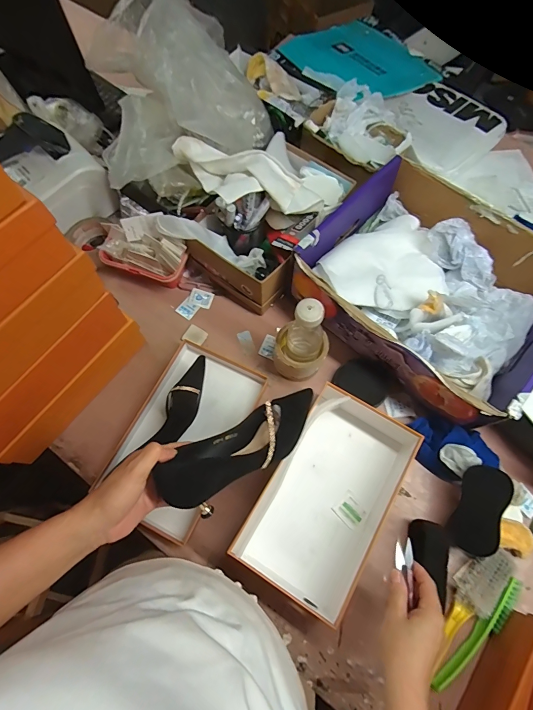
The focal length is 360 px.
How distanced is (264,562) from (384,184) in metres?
0.69

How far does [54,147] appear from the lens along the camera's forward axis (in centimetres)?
68.0

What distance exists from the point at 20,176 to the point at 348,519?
851mm

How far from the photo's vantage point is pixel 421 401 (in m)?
0.64

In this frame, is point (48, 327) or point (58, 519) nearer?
point (58, 519)

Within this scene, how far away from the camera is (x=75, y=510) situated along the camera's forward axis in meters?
0.36

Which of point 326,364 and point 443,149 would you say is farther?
point 443,149

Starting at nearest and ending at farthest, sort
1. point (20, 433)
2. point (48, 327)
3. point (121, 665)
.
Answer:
point (121, 665)
point (48, 327)
point (20, 433)

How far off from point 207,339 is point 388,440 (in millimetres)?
375

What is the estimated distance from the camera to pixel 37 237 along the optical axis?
1.266 feet

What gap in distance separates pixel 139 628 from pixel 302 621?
33.3cm

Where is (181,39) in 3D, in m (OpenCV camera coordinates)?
(-0.150, -0.556, 0.639)

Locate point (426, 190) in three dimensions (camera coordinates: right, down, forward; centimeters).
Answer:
(31.4, -32.1, 70.9)

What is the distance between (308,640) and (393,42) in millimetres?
1371

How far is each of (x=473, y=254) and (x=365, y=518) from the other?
49.6cm

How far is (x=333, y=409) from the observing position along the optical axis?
2.075 ft

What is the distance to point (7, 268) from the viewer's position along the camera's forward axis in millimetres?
377

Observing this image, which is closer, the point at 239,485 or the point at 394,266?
the point at 239,485

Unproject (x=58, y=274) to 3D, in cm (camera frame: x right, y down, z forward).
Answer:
(-25.1, -9.7, 43.9)

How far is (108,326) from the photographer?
57.6cm

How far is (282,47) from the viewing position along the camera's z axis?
3.185 ft

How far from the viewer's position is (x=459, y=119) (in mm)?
858

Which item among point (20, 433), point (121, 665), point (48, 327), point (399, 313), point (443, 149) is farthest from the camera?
point (443, 149)
